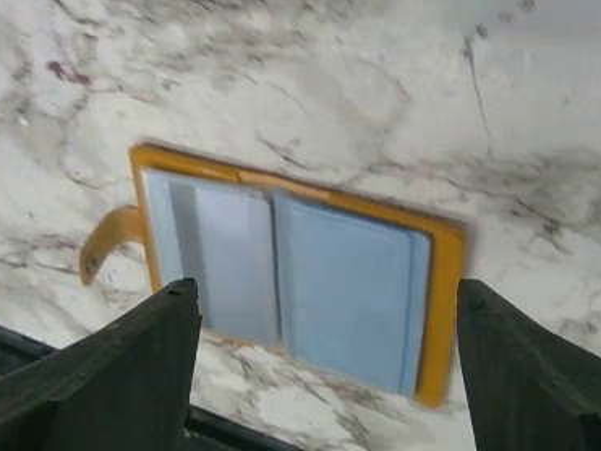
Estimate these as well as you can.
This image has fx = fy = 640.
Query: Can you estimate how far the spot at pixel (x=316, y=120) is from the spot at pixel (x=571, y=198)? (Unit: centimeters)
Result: roughly 10.0 centimeters
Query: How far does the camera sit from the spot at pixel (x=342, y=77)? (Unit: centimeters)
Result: roughly 23.4 centimeters
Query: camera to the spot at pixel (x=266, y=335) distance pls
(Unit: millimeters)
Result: roughly 320 millimeters
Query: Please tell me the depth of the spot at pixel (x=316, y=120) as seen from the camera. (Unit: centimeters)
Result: roughly 24.9 centimeters
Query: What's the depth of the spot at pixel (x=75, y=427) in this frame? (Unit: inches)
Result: roughly 3.4 inches
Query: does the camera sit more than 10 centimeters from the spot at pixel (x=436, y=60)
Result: yes
